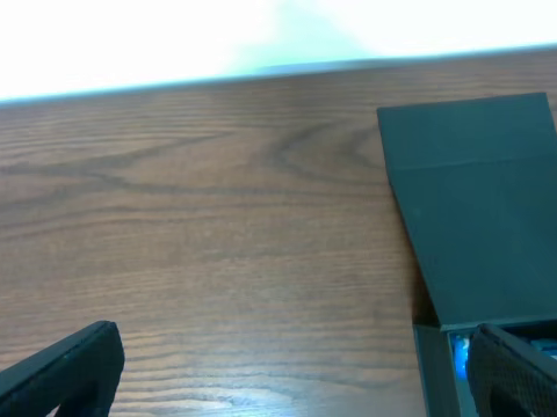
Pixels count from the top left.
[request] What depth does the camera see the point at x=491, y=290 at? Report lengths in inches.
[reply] 12 in.
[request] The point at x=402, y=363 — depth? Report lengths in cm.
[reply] 37 cm.
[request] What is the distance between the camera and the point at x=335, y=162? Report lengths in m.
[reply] 0.42 m.
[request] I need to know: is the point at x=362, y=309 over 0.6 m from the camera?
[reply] Nope.
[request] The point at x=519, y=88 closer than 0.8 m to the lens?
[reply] Yep.
